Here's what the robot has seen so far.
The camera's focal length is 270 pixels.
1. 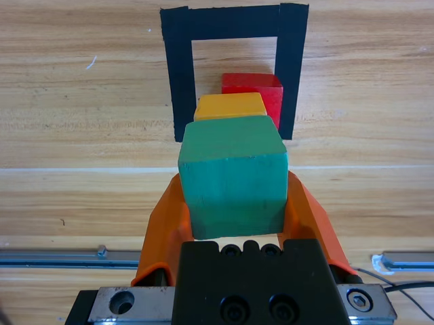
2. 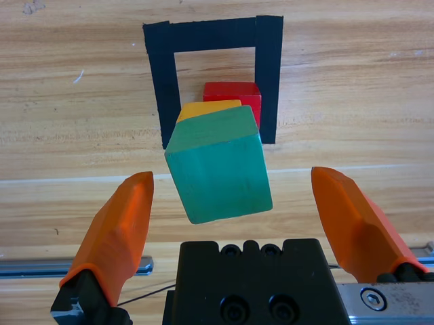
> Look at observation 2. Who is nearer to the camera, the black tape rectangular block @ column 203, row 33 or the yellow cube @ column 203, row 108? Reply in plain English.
In the depth comparison of the black tape rectangular block @ column 203, row 33 and the yellow cube @ column 203, row 108, the closer one is the yellow cube.
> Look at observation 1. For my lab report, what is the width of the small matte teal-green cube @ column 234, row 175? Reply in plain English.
Width-wise, the small matte teal-green cube @ column 234, row 175 comes in at 1.7 inches.
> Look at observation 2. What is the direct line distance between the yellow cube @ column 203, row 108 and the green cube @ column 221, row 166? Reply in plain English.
The vector from the yellow cube @ column 203, row 108 to the green cube @ column 221, row 166 has a length of 2.1 inches.
